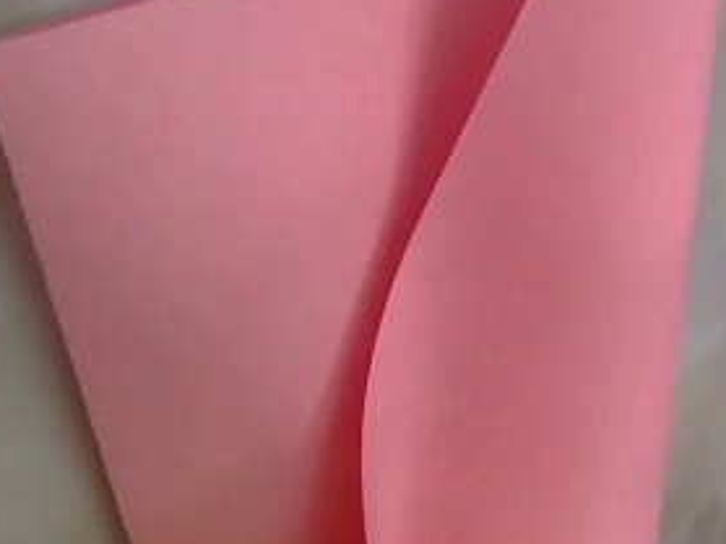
(1) In this picture, how far from the camera is the pink sheet seen at (308, 290)? Round it.
Solution: 8cm
(2) In this picture, how far from the camera is pixel (227, 81)? Round it.
Solution: 8cm
(3) In this picture, how far from the camera is pixel (269, 68)? Round it.
Solution: 8cm
(4) In this picture, how far from the camera is pixel (92, 344)? Round it.
Solution: 7cm
(5) In this picture, how far from the camera is pixel (222, 37)? Round it.
Solution: 8cm
(6) In this picture, how far from the camera is pixel (219, 396)? Round it.
Solution: 8cm
